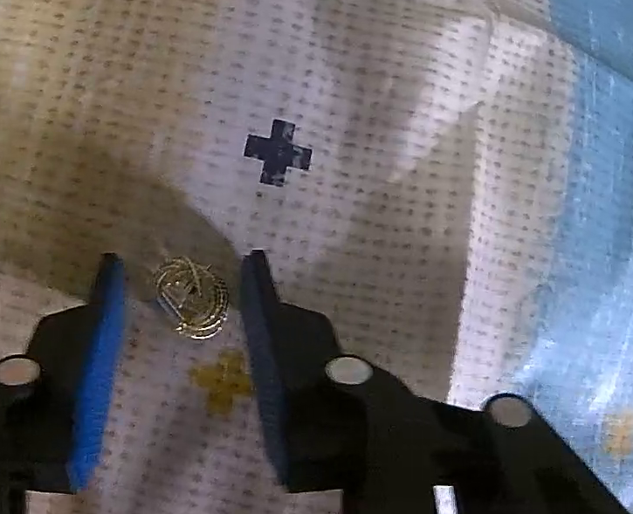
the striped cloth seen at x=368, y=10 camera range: 135 mm
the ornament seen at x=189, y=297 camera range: 121 mm
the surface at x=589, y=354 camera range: 146 mm
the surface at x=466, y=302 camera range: 134 mm
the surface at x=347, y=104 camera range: 133 mm
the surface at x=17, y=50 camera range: 116 mm
